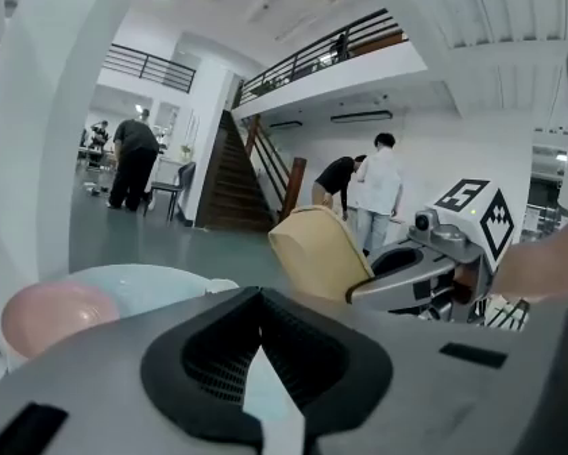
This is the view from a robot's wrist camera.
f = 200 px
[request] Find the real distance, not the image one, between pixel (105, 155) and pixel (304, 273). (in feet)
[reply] Around 16.7 feet.
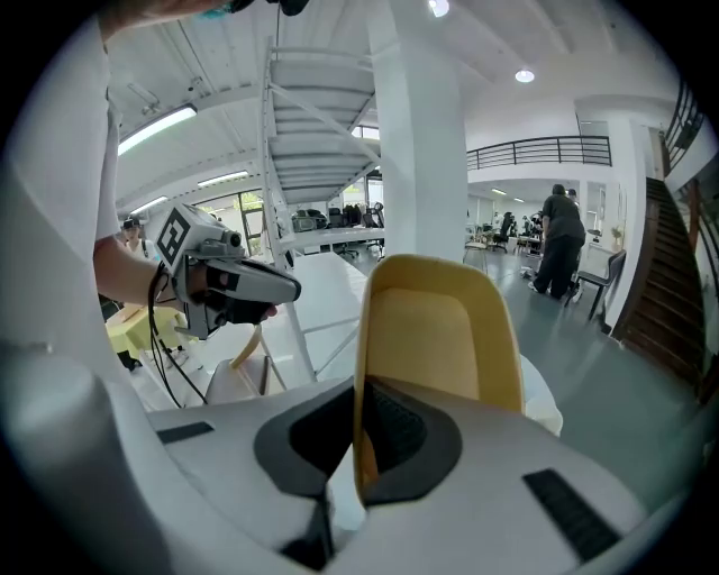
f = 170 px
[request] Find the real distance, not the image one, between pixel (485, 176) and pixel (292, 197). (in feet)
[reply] Around 19.1 feet.
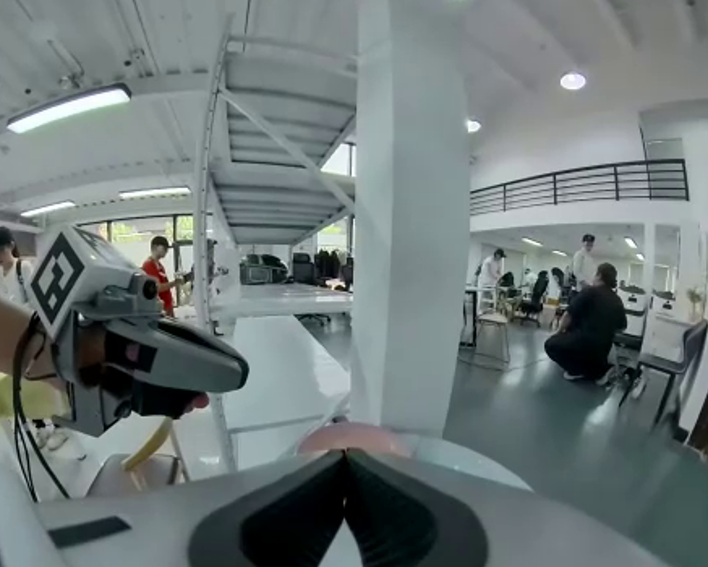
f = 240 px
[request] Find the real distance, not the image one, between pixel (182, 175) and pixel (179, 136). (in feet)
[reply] Around 2.7 feet.
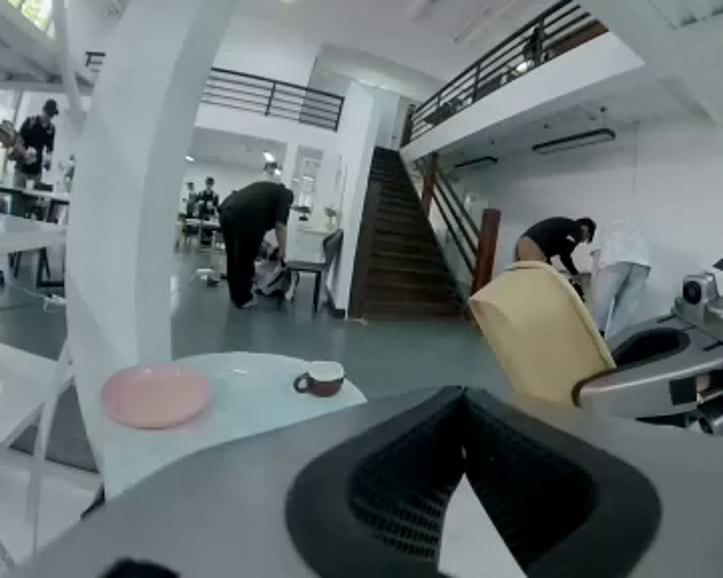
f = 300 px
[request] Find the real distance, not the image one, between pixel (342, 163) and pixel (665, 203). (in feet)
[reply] Around 11.5 feet.
